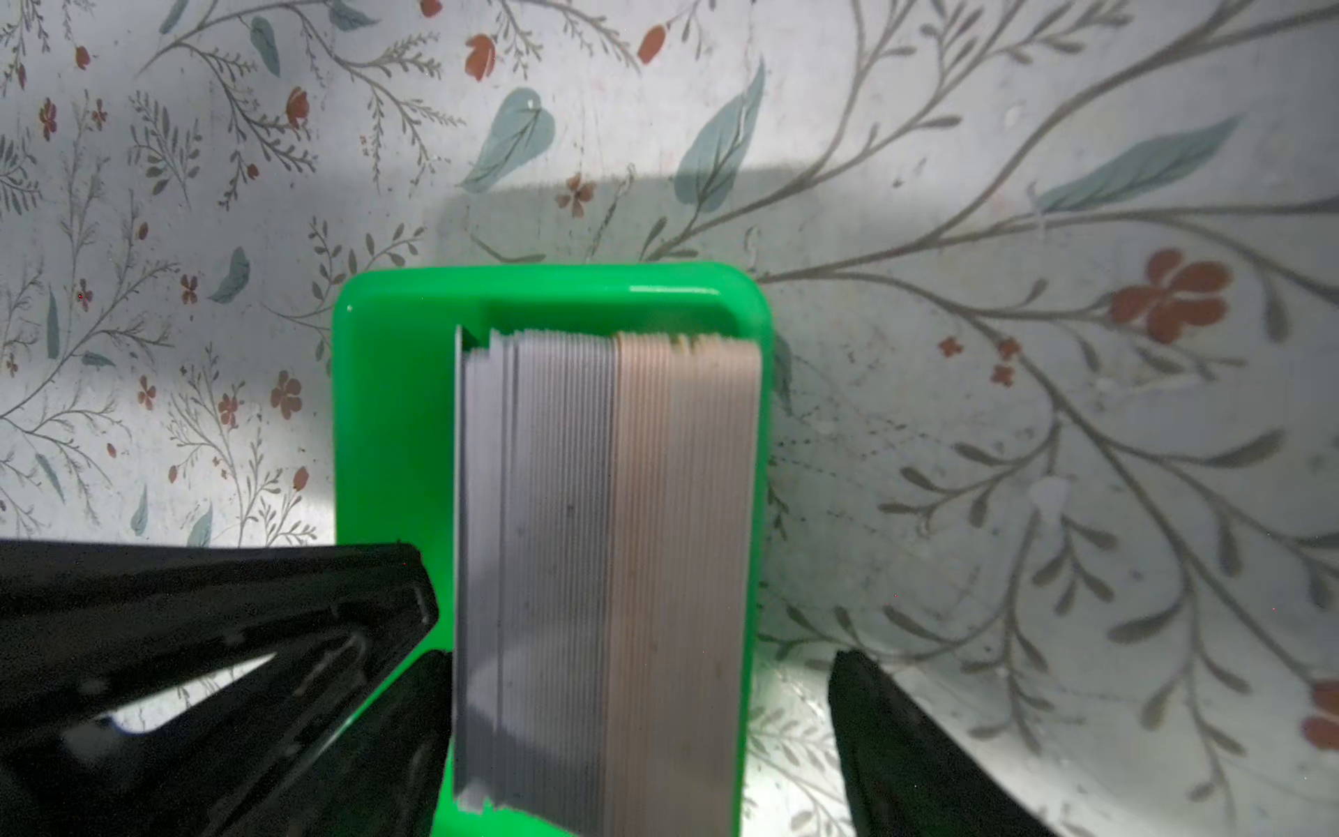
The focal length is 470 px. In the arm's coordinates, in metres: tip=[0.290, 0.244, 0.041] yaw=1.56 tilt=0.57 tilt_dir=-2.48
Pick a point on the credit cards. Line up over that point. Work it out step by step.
Credit cards: at (609, 543)
Going straight down, the gripper lands at: (642, 676)
Offset right in the picture ≈ 0.002 m
Offset up in the picture ≈ 0.031 m
Picture right, in the arm's axes = (cos(yaw), sin(yaw)) = (cos(1.56), sin(1.56)) = (0.011, 1.000)
Picture up, in the arm's axes = (-sin(yaw), cos(yaw)) = (-1.000, 0.011)
Move = offset right × picture right + offset up × picture up = 0.002 × (0.011, 1.000) + 0.031 × (-1.000, 0.011) = (-0.031, 0.002) m
Target = tip + move = (0.290, 0.244) + (-0.031, 0.002) = (0.259, 0.246) m
Length of the move = √((-0.031)² + 0.002²) = 0.031 m
Already lined up (within 0.02 m)? 0.031 ≥ 0.02, so no
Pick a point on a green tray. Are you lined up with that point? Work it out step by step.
Green tray: at (391, 405)
Going straight down, the gripper lands at: (642, 676)
Offset right in the picture ≈ -0.060 m
Offset up in the picture ≈ 0.051 m
Picture right, in the arm's axes = (cos(yaw), sin(yaw)) = (cos(1.56), sin(1.56)) = (0.011, 1.000)
Picture up, in the arm's axes = (-sin(yaw), cos(yaw)) = (-1.000, 0.011)
Move = offset right × picture right + offset up × picture up = -0.060 × (0.011, 1.000) + 0.051 × (-1.000, 0.011) = (-0.052, -0.059) m
Target = tip + move = (0.290, 0.244) + (-0.052, -0.059) = (0.238, 0.185) m
Length of the move = √((-0.052)² + (-0.059)²) = 0.079 m
Lined up (within 0.02 m)? 0.079 ≥ 0.02, so no
